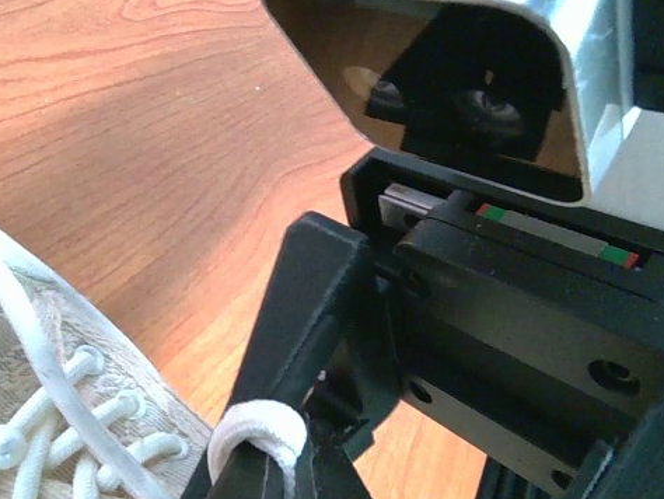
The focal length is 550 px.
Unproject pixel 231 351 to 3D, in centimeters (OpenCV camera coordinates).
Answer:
(-4.3, 4.4, 23.3)

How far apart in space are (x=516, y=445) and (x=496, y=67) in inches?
3.54

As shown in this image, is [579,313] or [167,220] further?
[167,220]

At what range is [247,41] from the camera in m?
0.323

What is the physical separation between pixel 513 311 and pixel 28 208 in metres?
0.175

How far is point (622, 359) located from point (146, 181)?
0.199 metres

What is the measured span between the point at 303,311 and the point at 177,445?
2.40 inches

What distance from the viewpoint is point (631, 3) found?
0.054 metres

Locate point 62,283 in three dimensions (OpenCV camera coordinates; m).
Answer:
(-0.083, 0.011, 0.162)

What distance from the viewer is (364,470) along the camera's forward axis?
0.261 m

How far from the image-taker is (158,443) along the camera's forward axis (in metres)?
0.133

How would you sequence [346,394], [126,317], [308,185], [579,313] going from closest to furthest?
[579,313] < [346,394] < [126,317] < [308,185]

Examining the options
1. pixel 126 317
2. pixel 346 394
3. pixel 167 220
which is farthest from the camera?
pixel 167 220

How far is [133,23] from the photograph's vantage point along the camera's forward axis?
0.265 meters

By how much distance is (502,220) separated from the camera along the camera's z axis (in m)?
0.110

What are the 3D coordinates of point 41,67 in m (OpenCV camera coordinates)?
(-0.122, -0.076, 0.219)

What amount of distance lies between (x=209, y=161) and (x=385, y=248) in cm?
16.4

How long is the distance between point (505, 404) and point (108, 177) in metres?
0.177

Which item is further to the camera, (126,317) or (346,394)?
(126,317)

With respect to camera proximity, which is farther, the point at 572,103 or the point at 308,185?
the point at 308,185

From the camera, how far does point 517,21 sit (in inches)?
2.25

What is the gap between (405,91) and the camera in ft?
0.265

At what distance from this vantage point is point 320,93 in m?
0.355
